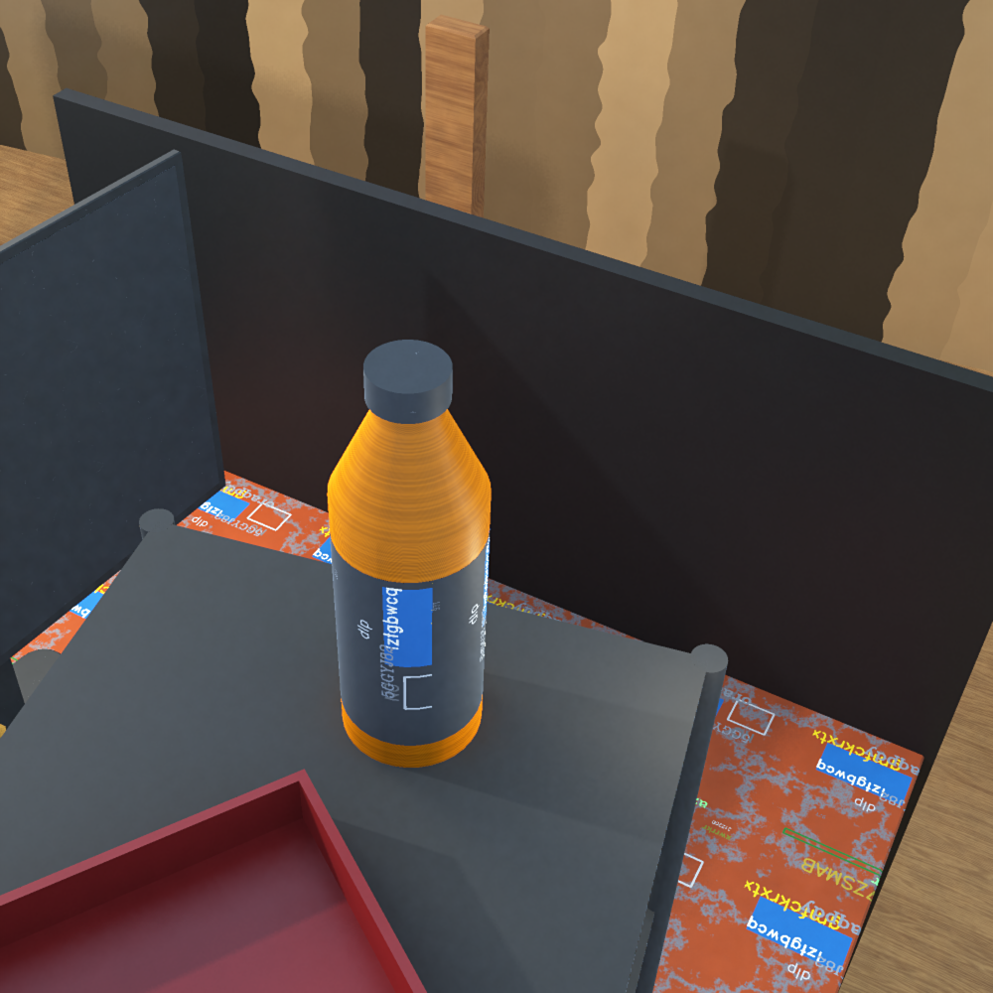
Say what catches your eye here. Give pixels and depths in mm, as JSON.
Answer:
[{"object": "bottle", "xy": [409, 564], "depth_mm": 484}]

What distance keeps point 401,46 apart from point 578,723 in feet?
9.49

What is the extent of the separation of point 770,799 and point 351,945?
86.0cm

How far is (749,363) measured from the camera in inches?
45.59

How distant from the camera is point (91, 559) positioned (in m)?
1.27

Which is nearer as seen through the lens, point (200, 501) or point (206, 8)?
point (200, 501)

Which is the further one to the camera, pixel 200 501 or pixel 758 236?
pixel 758 236

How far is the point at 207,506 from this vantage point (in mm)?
1563

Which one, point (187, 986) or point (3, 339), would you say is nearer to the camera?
point (187, 986)

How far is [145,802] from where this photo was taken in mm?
548

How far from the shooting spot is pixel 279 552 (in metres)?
0.65

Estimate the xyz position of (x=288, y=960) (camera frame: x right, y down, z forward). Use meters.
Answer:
(-0.076, 0.169, 0.497)

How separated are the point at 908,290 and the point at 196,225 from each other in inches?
86.56

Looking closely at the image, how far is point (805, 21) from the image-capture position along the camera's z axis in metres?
2.86

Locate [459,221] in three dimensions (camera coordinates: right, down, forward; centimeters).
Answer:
(-3.3, -24.4, 122.0)

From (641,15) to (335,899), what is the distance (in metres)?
2.76

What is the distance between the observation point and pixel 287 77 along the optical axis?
11.116 ft

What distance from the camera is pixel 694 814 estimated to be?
4.199 ft
